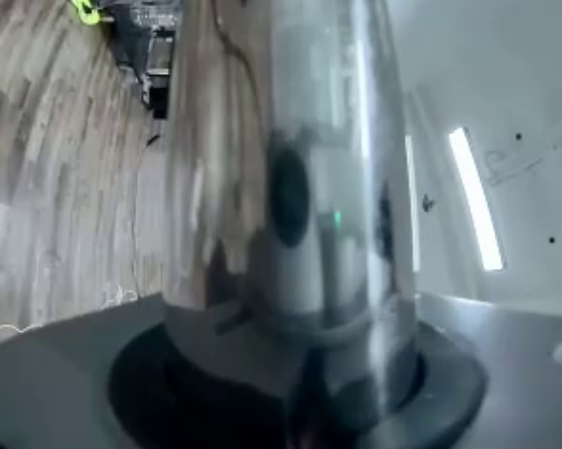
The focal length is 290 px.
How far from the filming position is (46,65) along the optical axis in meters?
0.981

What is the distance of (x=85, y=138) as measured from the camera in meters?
1.514

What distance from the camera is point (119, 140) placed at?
2108mm

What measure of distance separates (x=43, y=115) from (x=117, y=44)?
1.145 meters

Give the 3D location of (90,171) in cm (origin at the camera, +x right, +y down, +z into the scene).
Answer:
(-122.8, -28.1, 164.8)

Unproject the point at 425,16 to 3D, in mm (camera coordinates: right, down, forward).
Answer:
(1511, -2010, 2204)

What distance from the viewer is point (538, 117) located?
209.3cm

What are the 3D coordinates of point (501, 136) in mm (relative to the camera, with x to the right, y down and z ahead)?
(2383, -793, 2553)

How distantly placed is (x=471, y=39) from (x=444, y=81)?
26.81 inches

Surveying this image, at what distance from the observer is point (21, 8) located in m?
0.692

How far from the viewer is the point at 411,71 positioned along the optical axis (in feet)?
10.399

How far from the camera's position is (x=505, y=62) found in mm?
2191

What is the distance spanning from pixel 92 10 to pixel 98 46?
1.220ft

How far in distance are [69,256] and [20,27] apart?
1.179m

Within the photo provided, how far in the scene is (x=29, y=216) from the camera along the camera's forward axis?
1.046 meters

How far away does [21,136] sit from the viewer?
36.17 inches

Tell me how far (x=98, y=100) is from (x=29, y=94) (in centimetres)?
78.2

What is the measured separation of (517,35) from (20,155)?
3.915 meters
